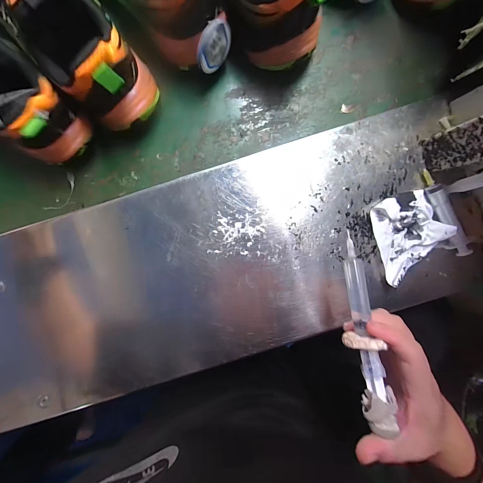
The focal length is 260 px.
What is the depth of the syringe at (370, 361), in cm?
22.5
